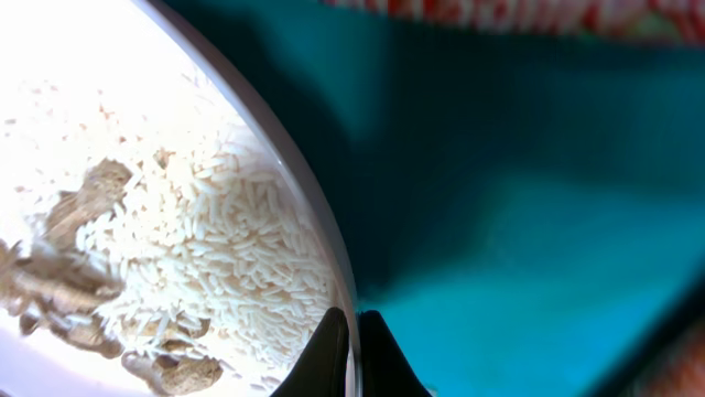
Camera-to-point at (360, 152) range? 8.3 centimetres
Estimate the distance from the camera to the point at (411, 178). 8.2 centimetres
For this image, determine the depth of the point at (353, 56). 7.3 centimetres
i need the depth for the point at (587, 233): 7.8 centimetres
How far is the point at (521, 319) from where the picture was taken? 9.4 centimetres
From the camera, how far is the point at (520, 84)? 6.7 centimetres
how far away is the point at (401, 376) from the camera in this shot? 6.1 centimetres
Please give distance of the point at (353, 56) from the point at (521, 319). 7.8 centimetres
